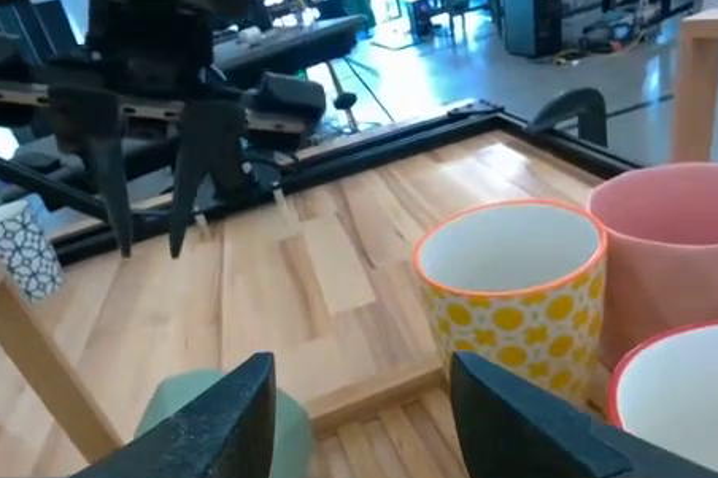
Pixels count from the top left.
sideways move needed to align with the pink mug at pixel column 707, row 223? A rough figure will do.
Right by 0.19 m
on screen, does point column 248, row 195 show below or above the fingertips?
Above
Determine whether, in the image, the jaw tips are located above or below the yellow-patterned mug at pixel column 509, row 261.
Below
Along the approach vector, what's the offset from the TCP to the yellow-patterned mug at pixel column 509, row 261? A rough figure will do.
0.16 m
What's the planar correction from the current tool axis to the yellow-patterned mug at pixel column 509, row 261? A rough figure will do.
Right by 0.09 m, then down by 0.03 m
